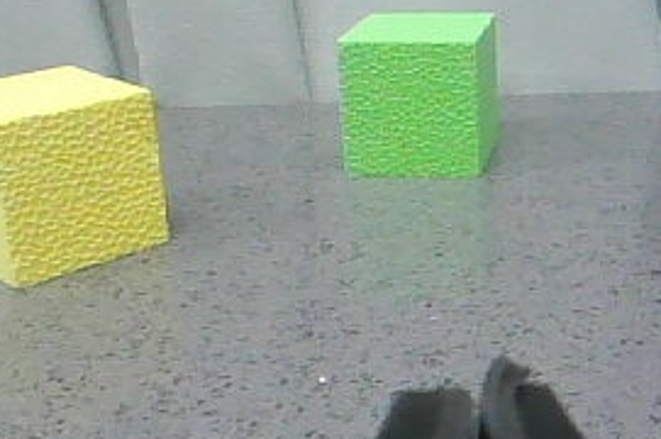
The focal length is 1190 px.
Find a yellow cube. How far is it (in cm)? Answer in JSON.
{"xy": [45, 157], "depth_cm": 41.2}
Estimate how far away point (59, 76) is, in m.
0.456
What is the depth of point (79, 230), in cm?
42.6
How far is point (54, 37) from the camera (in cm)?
63.6
